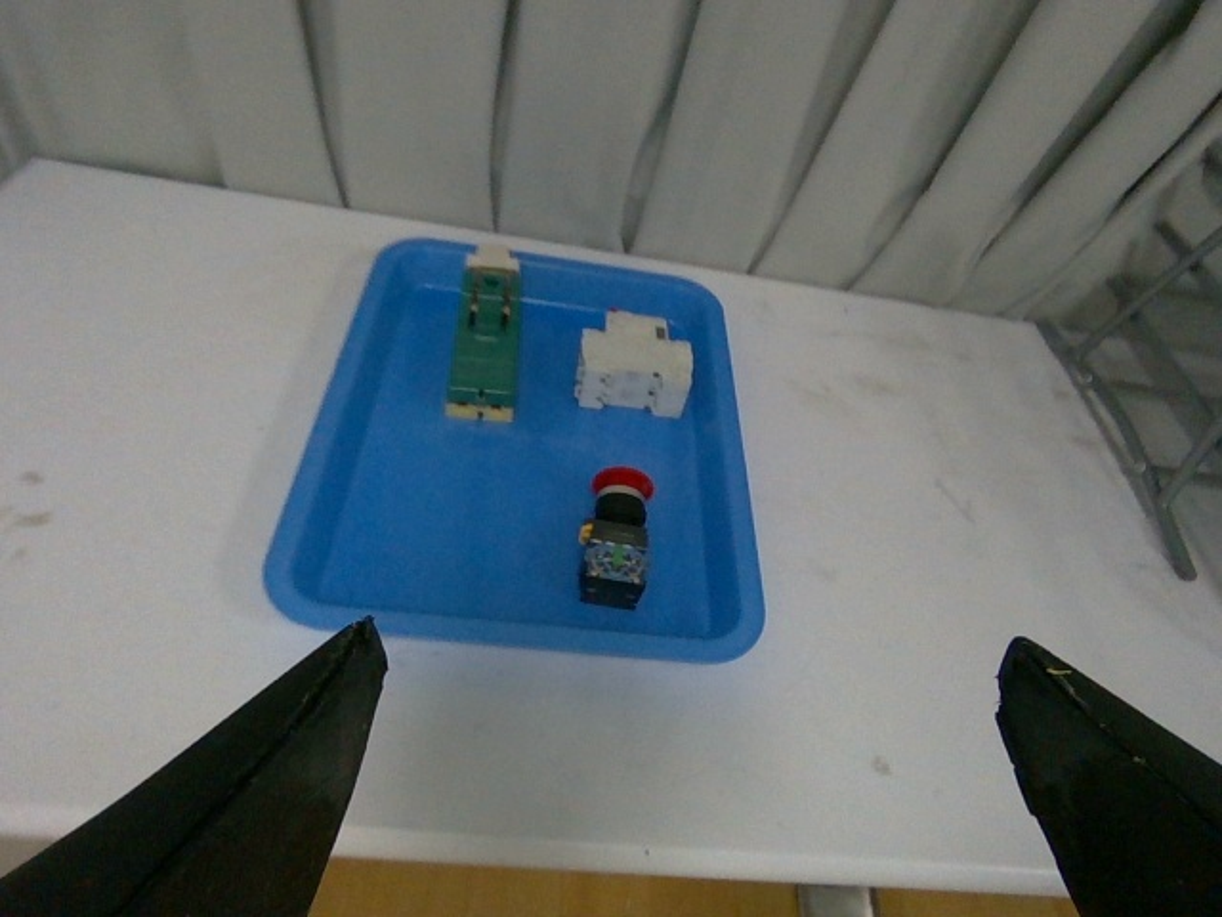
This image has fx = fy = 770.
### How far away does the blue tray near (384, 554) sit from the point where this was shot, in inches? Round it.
The blue tray near (384, 554) sits about 17 in away.

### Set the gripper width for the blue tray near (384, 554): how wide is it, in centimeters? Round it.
Just about 25 cm.

